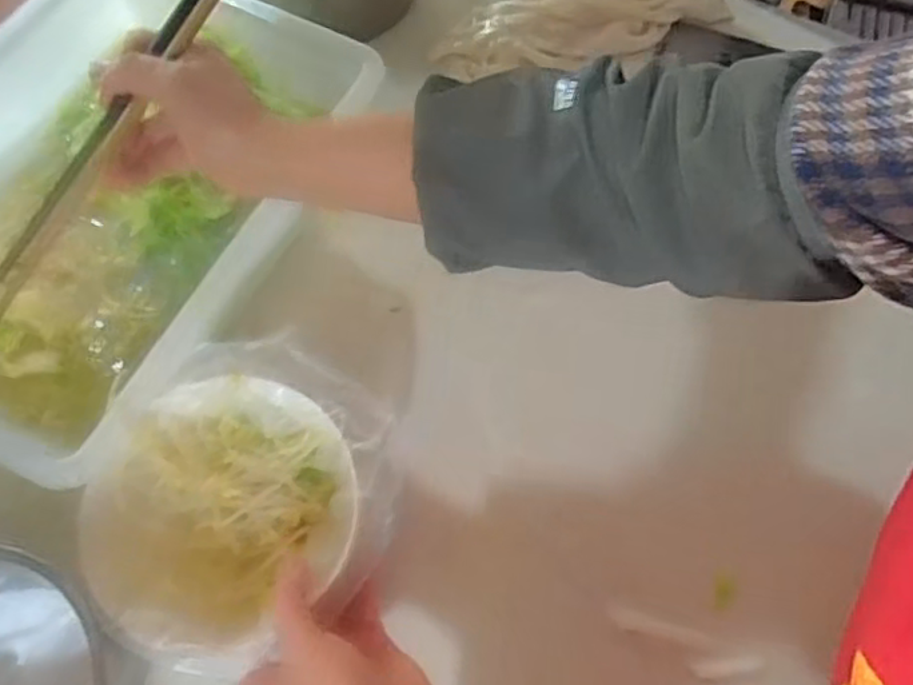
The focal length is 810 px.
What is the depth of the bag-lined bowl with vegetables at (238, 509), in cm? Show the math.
Opposite edges: (114, 635), (368, 394)
True span ≈ 20.5 cm
Span in the image = sqrt((368 - 114)^2 + (635 - 394)^2) = 350 px
Distance = focal length * true span / span in the image = 810 * 20.5 / 350 = 47.4 cm
